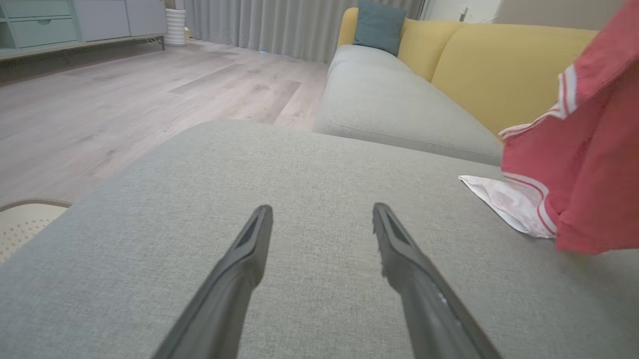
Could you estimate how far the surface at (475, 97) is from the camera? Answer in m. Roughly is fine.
Approximately 1.03m.
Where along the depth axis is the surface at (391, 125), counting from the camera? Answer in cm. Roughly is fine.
Looks like 68cm.
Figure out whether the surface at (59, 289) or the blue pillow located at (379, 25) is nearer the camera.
The closer one is the surface at (59, 289).
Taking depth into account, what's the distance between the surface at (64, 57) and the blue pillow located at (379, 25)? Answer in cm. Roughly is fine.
That's roughly 271cm.
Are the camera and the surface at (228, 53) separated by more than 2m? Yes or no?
Yes.
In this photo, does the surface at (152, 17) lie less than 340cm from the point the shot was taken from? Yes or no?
Yes.
